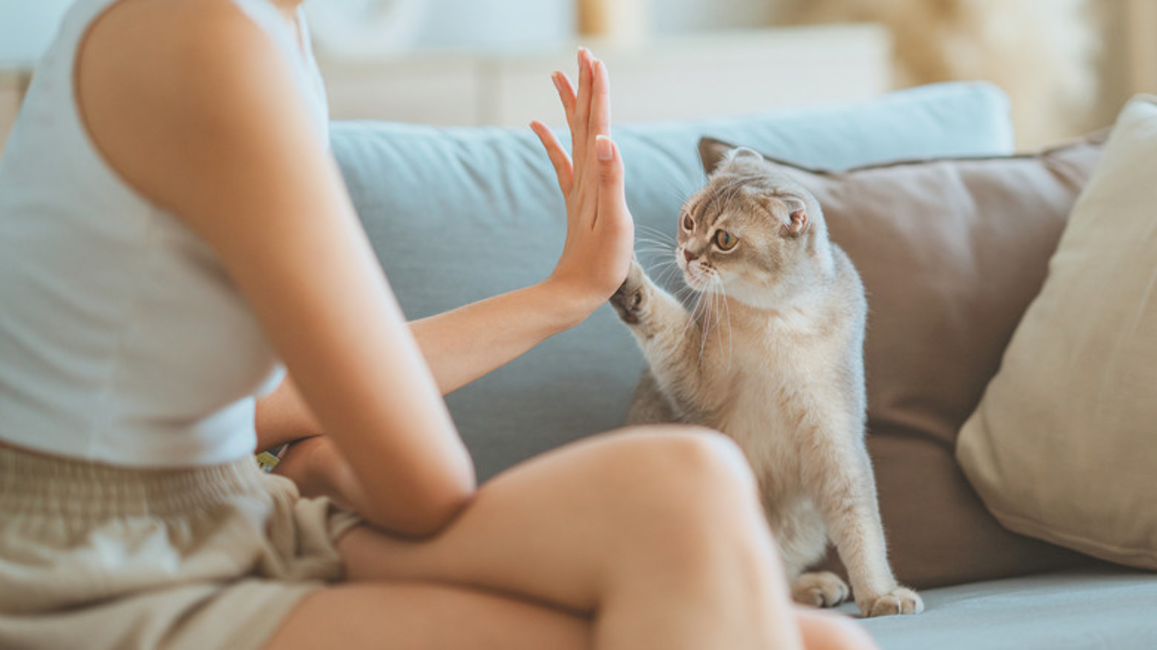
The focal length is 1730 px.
sensor-to-cat near (772,371) distance: 4.2 feet.
3D distance between the cat near (772,371) and the brown throw pillow near (945,333): 0.5 feet.
point (313,257)-to-brown throw pillow near (945,333) depth gap: 1.4 feet.
farther from lens, point (929,306) or point (77,141): Point (929,306).
